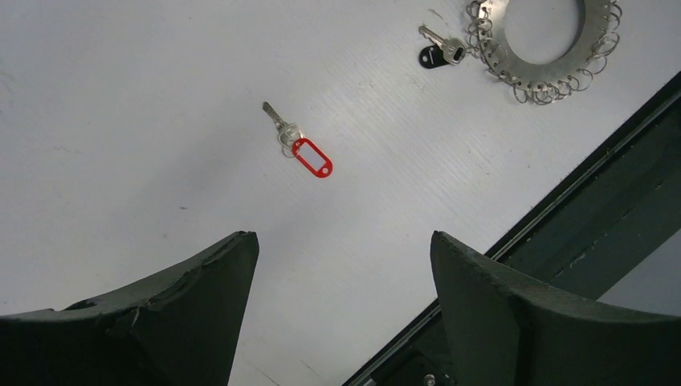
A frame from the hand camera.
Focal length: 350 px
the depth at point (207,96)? 33.9 cm
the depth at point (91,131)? 33.3 cm
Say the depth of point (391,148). 36.7 cm
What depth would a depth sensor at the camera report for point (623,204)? 40.9 cm
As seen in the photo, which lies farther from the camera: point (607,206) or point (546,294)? Point (607,206)
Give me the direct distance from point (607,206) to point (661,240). 9.0 cm
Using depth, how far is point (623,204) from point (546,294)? 43.4 cm
